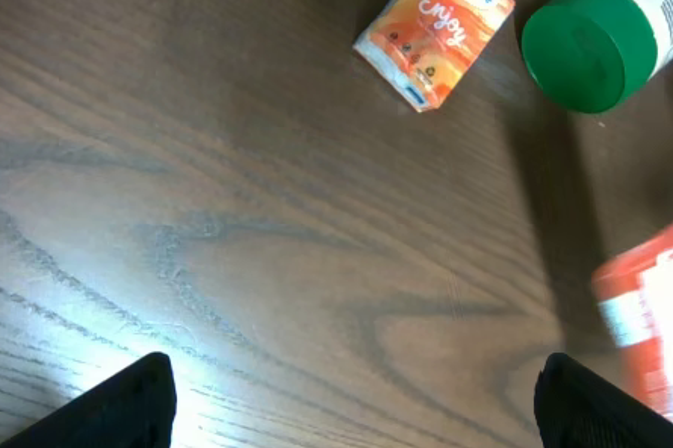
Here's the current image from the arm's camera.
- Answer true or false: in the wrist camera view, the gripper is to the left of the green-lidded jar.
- True.
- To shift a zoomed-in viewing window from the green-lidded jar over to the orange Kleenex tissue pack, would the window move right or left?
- Left.
